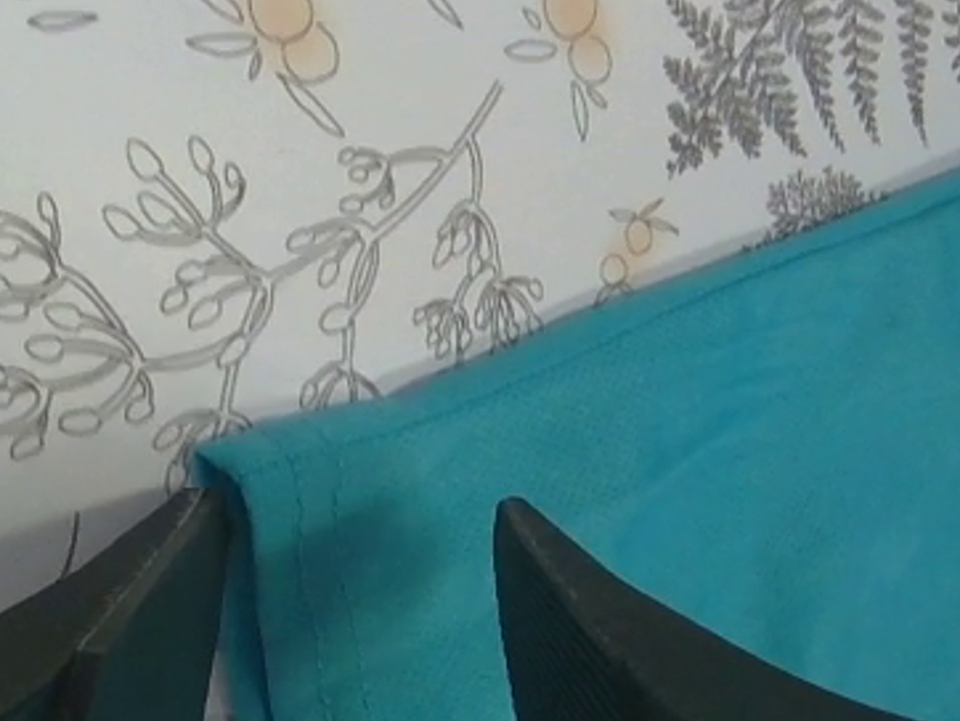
Q1. how much further does the gripper need to advance to be level with the teal cloth seen at [905, 446]
A: 0.037m B: 0.057m C: 0.135m D: 0.088m
A1. B

Q2. Which way should the end effector shift to line up with the teal cloth seen at [905, 446], left or right?
A: right B: left
A2. A

